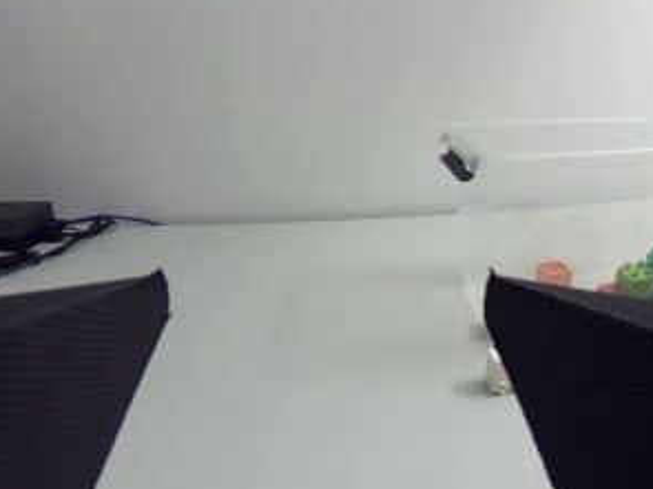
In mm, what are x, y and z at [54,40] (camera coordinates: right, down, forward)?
(-482, -338, 733)

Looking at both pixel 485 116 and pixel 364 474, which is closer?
pixel 364 474

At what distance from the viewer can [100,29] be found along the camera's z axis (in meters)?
0.73

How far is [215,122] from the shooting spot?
2.551 feet

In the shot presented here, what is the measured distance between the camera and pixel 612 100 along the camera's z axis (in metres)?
0.74

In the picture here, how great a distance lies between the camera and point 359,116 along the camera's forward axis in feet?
2.52

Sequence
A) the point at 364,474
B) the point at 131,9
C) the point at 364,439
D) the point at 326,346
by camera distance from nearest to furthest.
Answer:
1. the point at 364,474
2. the point at 364,439
3. the point at 326,346
4. the point at 131,9

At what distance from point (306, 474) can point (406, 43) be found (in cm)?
63.6

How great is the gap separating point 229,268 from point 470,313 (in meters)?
0.31

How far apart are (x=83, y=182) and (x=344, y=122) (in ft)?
1.57

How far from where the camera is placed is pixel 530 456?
0.976 ft

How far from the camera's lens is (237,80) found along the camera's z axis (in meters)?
0.75

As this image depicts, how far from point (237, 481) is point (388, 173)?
58.5cm

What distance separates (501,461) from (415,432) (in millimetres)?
66

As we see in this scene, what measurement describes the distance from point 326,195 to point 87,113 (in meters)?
0.44

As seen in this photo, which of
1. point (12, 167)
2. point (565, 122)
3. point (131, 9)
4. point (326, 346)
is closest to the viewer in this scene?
point (326, 346)

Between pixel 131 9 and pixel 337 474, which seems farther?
pixel 131 9

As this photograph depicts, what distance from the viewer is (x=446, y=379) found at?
39.4cm

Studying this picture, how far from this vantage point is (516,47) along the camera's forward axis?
2.352 feet

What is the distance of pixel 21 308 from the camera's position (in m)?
0.06

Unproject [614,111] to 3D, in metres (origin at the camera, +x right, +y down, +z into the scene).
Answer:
(0.501, -0.211, 0.745)

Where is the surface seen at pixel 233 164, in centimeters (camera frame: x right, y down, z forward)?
(-15.2, -12.8, 80.1)

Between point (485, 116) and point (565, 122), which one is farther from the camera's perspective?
point (485, 116)
